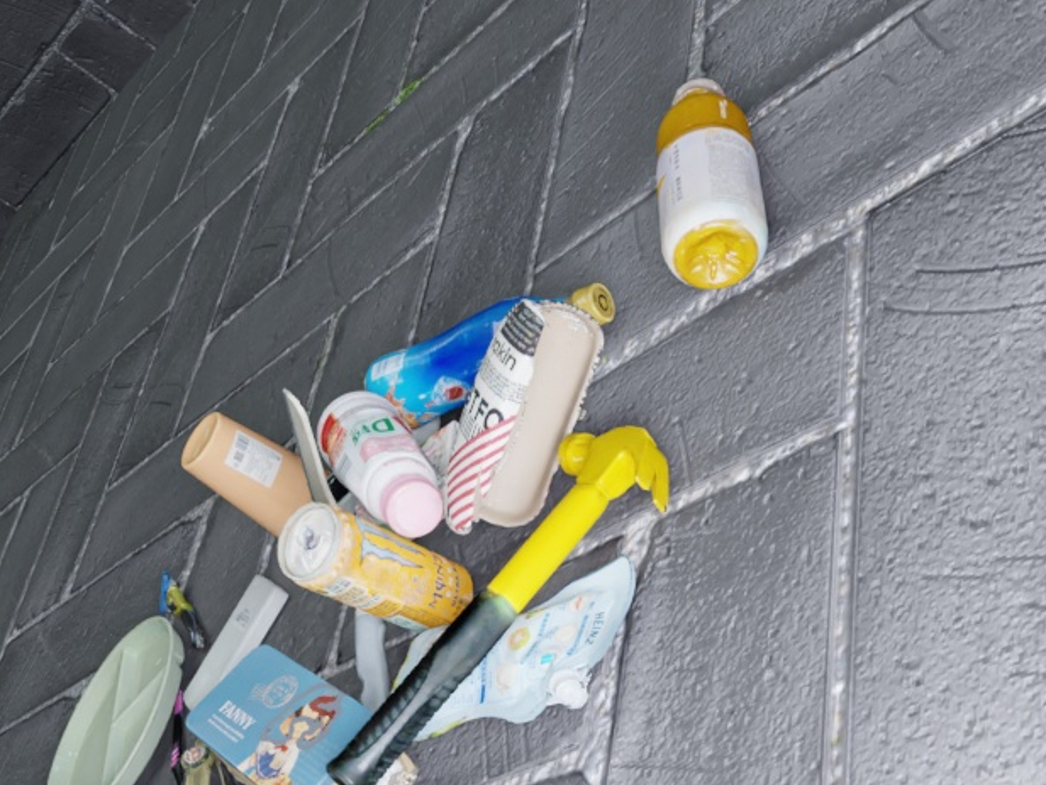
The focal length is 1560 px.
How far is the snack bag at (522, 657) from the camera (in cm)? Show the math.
Opposite edges: (418, 737), (629, 559)
Actual span ≈ 17.7 cm
Apparent span = √((629 − 418)² + (737 − 559)²) = 276 px
Depth = focal length × actual span / apparent span = 1560 × 17.7 / 276 = 100.0 cm
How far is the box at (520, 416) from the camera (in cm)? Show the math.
Opposite edges: (556, 302), (464, 535)
Actual span ≈ 16.8 cm
Apparent span = √((556 − 464)² + (535 − 302)²) = 251 px
Depth = focal length × actual span / apparent span = 1560 × 16.8 / 251 = 104.4 cm
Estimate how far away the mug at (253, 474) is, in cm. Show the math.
Opposite edges: (199, 420), (311, 503)
Actual span ≈ 12.5 cm
Apparent span = √((311 − 199)² + (503 − 420)²) = 139 px
Depth = focal length × actual span / apparent span = 1560 × 12.5 / 139 = 140.3 cm
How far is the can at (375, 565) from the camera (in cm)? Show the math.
Opposite edges: (281, 527), (463, 609)
Actual span ≈ 13.8 cm
Apparent span = √((463 − 281)² + (609 − 527)²) = 200 px
Depth = focal length × actual span / apparent span = 1560 × 13.8 / 200 = 107.6 cm
